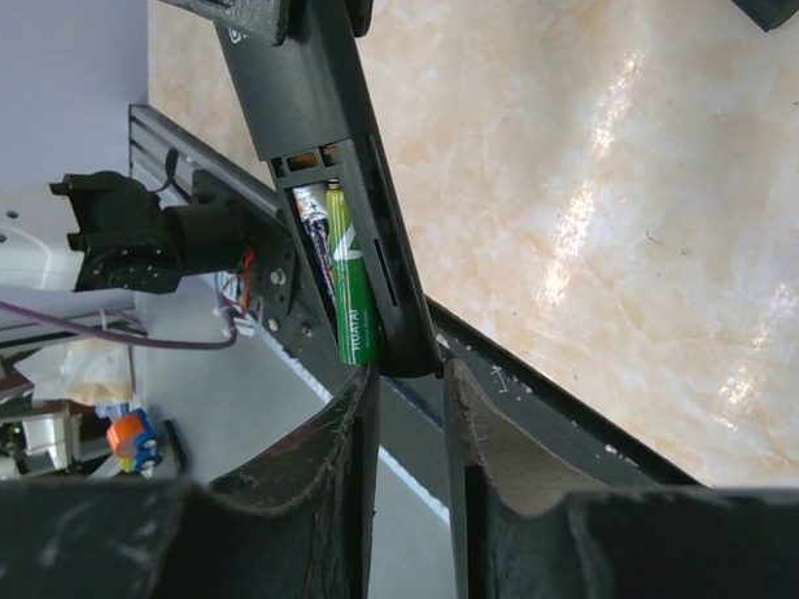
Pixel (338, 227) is 166 millimetres above the work surface.
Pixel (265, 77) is 177 millimetres above the work surface.
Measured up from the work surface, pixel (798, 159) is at 0 millimetres.
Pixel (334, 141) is 170 millimetres above the work surface.
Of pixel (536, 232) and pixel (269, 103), pixel (269, 103) is higher.
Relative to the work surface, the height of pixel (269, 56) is 178 millimetres.
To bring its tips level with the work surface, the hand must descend 149 millimetres.
